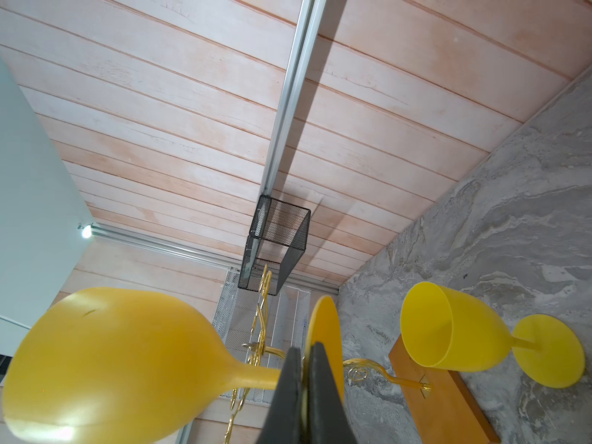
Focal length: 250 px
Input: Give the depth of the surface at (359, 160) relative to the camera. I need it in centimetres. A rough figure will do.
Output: 54 centimetres
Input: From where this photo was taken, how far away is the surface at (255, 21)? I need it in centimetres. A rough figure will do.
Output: 37 centimetres
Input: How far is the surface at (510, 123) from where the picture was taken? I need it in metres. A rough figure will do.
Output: 0.42 metres
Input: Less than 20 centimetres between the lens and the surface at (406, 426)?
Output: nope
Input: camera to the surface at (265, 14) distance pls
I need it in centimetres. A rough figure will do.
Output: 36 centimetres
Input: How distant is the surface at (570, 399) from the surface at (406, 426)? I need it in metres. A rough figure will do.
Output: 0.31 metres
